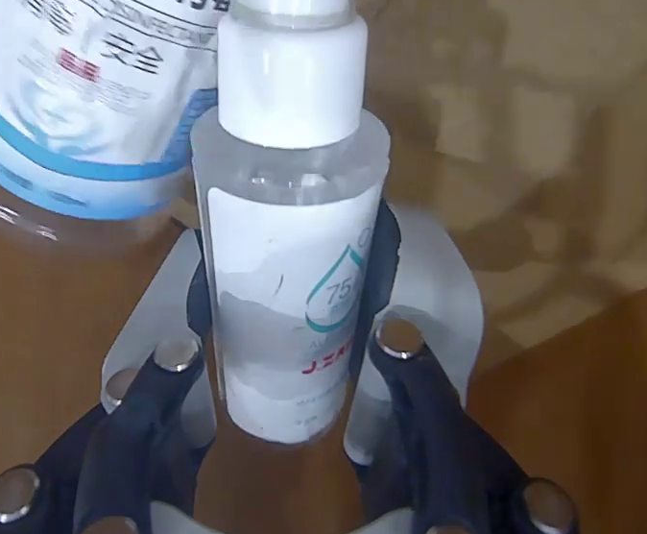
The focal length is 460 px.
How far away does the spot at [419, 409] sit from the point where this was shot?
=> About 77mm.
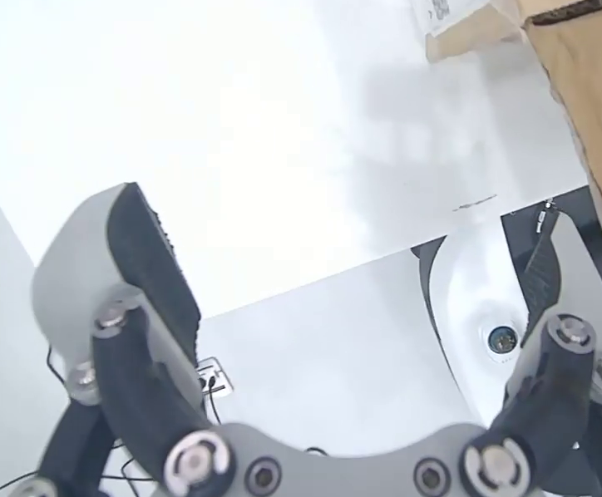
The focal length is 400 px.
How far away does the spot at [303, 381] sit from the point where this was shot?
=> About 1105mm.
